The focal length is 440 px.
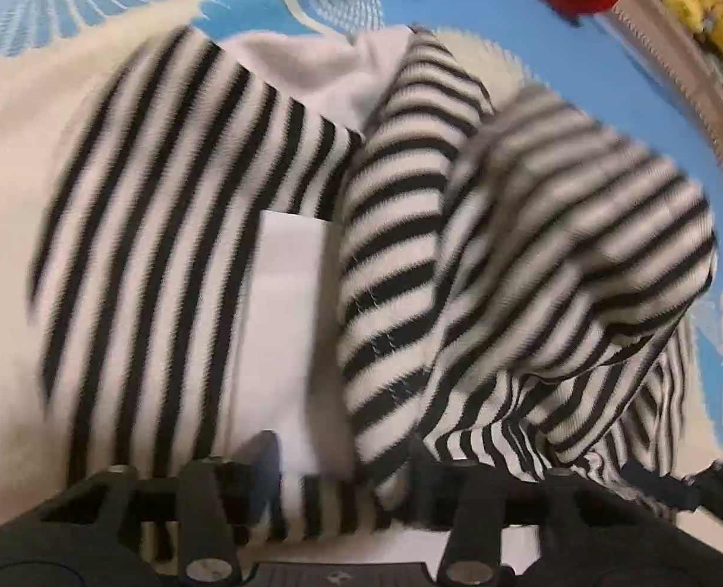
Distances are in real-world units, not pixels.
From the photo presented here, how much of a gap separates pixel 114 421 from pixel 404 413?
0.10m

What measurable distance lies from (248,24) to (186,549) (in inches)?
10.65

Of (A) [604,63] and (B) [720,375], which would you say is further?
(A) [604,63]

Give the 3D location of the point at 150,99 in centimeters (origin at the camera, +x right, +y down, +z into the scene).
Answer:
(-8.2, -8.0, 15.0)

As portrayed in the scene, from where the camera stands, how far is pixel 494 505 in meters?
0.08

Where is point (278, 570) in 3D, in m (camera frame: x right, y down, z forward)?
(-0.013, 0.042, 0.057)

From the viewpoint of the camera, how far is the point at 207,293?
150 millimetres

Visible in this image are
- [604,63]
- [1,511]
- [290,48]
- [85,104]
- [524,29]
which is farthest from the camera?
[604,63]

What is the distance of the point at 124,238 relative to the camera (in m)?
0.14

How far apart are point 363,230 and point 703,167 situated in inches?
42.38

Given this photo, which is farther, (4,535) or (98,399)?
(98,399)

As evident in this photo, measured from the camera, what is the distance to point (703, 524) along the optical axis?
0.35 metres

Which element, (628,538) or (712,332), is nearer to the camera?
(628,538)

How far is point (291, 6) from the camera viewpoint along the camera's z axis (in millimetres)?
254

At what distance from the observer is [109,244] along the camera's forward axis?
0.463 ft

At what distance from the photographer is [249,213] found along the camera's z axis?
0.545 feet

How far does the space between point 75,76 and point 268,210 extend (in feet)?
0.43

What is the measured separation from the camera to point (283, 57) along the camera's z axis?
0.20 metres

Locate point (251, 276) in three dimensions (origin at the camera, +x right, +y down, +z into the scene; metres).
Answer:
(-0.040, -0.007, 0.159)

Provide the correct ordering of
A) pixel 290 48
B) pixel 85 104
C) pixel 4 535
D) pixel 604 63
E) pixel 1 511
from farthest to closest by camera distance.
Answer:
1. pixel 604 63
2. pixel 290 48
3. pixel 85 104
4. pixel 1 511
5. pixel 4 535

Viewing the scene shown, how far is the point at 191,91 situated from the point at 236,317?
9.4 centimetres

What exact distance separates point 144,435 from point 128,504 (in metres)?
0.06

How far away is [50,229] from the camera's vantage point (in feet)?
0.45
